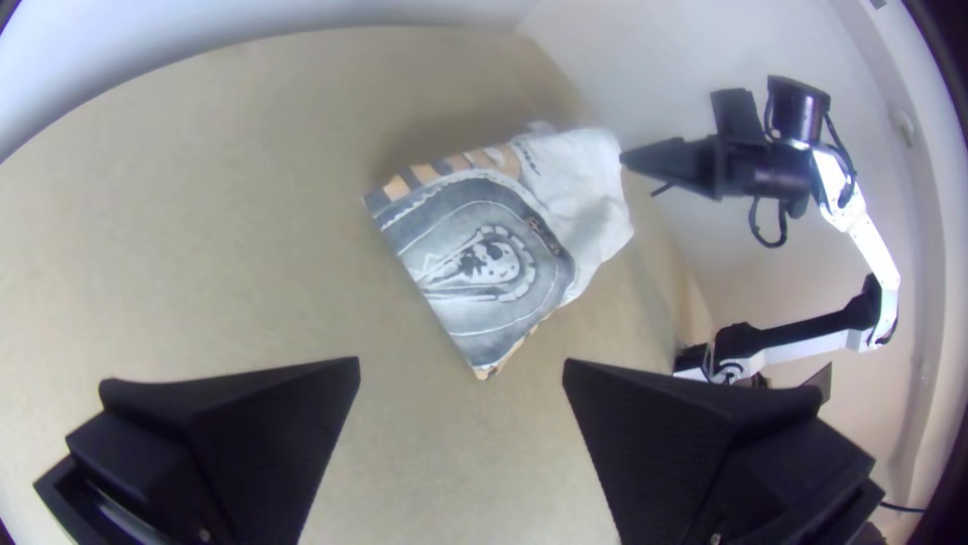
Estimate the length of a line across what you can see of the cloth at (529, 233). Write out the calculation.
Actual span ≈ 15.3 cm
Endpoints: (475, 150), (573, 299)
Apparent span = sqrt((573 - 475)^2 + (299 - 150)^2) = 178 px
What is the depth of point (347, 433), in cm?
20.8
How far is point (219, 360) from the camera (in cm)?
17.9
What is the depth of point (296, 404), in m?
0.071
